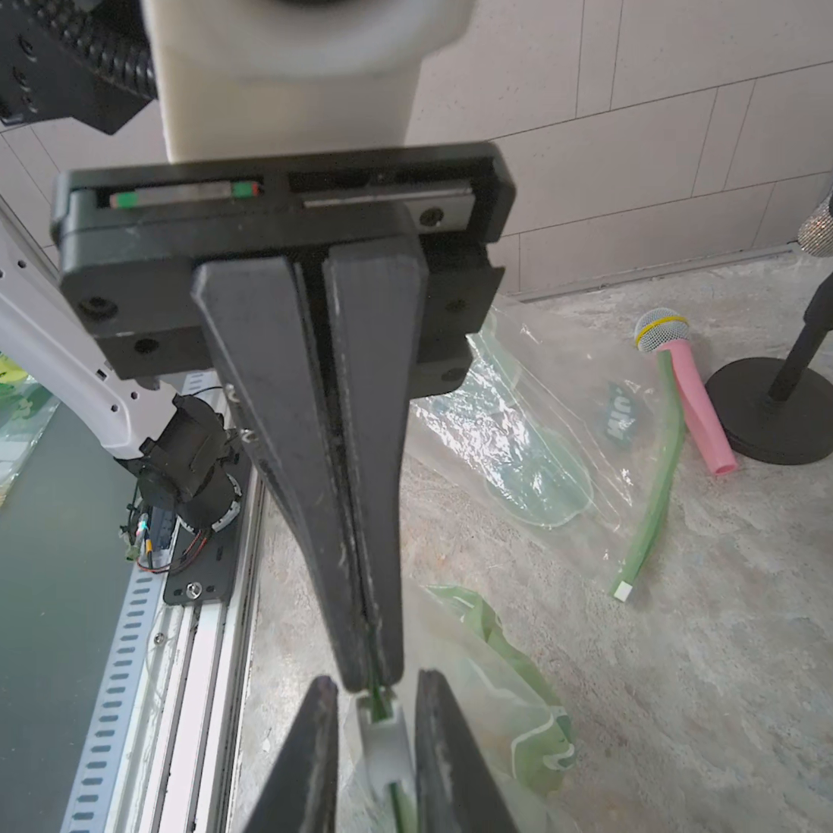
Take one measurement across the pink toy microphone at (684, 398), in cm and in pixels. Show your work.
True size ≈ 16.5 cm
Edges: (653, 309), (710, 470)
Apparent size = √((710 - 653)² + (470 - 309)²) = 171 px
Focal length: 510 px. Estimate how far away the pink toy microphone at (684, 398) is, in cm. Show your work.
Distance = focal length × true size / apparent size = 510 × 16.5 / 171 = 49.2 cm
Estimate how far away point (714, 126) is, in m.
0.590
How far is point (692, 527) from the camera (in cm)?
45.5
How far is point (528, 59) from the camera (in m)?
0.546
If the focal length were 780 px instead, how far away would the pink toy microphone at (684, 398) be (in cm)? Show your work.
Distance = focal length × true size / apparent size = 780 × 16.5 / 171 = 75.3 cm
